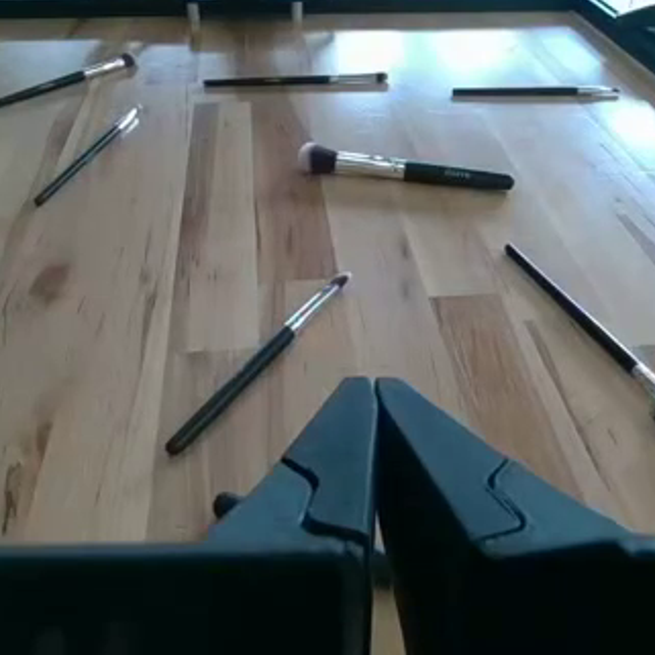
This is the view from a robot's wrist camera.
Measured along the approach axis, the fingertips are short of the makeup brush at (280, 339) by 18.9 cm.
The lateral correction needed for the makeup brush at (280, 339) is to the left.
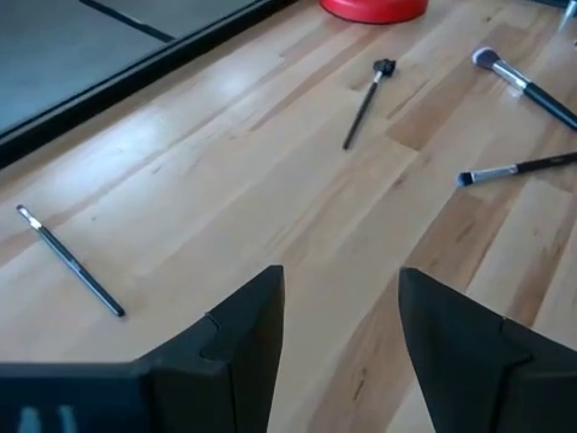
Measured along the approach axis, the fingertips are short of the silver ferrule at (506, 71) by 34.4 cm.
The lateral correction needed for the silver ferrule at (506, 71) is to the right.
